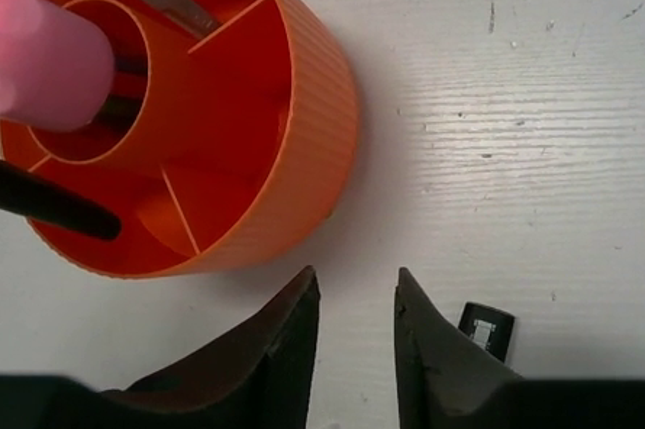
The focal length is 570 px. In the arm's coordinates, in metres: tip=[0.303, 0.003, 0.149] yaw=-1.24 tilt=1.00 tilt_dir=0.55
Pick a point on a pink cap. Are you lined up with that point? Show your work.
Pink cap: at (26, 61)
Where the gripper would land if it went straight down: (456, 269)
Error right in the picture ≈ -0.101 m
Error up in the picture ≈ 0.064 m
Picture right, in the arm's axes = (cos(yaw), sin(yaw)) = (cos(-1.24), sin(-1.24)) = (0.325, -0.946)
Picture up, in the arm's axes = (-sin(yaw), cos(yaw)) = (0.946, 0.325)
Move = error right × picture right + error up × picture up = -0.101 × (0.325, -0.946) + 0.064 × (0.946, 0.325) = (0.028, 0.116) m
Goal = tip + move = (0.303, 0.003) + (0.028, 0.116) = (0.331, 0.119) m
Distance to move = √(0.028² + 0.116²) = 0.119 m
Lined up (within 0.02 m)? 0.119 ≥ 0.02, so no
